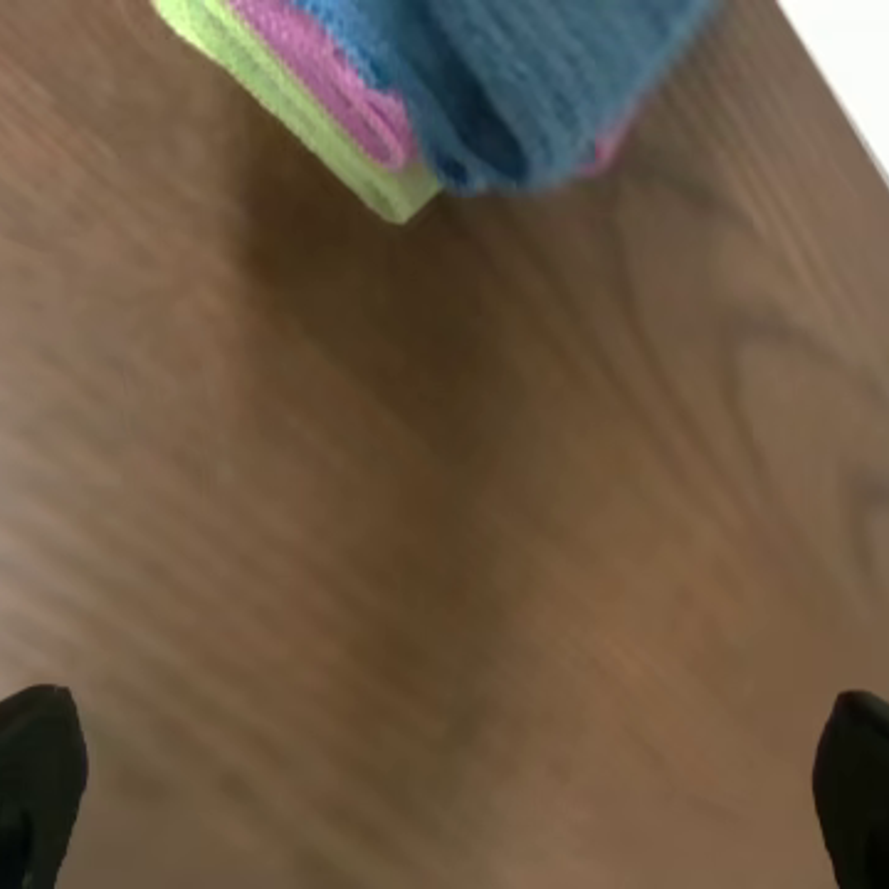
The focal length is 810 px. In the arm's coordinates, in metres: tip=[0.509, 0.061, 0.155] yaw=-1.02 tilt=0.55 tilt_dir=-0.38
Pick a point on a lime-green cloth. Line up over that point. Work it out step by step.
Lime-green cloth: at (396, 193)
Where the gripper would land: (198, 489)
Gap right in the picture ≈ 0.054 m
Gap up in the picture ≈ 0.088 m
Picture right, in the arm's axes = (cos(yaw), sin(yaw)) = (cos(-1.02), sin(-1.02)) = (0.523, -0.852)
Picture up, in the arm's axes = (-sin(yaw), cos(yaw)) = (0.852, 0.523)
Move = gap right * picture right + gap up * picture up = 0.054 * (0.523, -0.852) + 0.088 * (0.852, 0.523) = (0.103, 0.000) m
Target = tip + move = (0.509, 0.061) + (0.103, 0.000) = (0.612, 0.061) m
Length of the move = sqrt(0.103^2 + 0.000^2) = 0.103 m
Already lined up (within 0.02 m)? 0.103 >= 0.02, so no
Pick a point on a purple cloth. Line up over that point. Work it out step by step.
Purple cloth: at (369, 112)
Where the gripper would land: (198, 489)
Gap right in the picture ≈ 0.039 m
Gap up in the picture ≈ 0.104 m
Picture right, in the arm's axes = (cos(yaw), sin(yaw)) = (cos(-1.02), sin(-1.02)) = (0.523, -0.852)
Picture up, in the arm's axes = (-sin(yaw), cos(yaw)) = (0.852, 0.523)
Move = gap right * picture right + gap up * picture up = 0.039 * (0.523, -0.852) + 0.104 * (0.852, 0.523) = (0.109, 0.021) m
Target = tip + move = (0.509, 0.061) + (0.109, 0.021) = (0.618, 0.082) m
Length of the move = sqrt(0.109^2 + 0.021^2) = 0.111 m
Already lined up (within 0.02 m)? 0.111 >= 0.02, so no
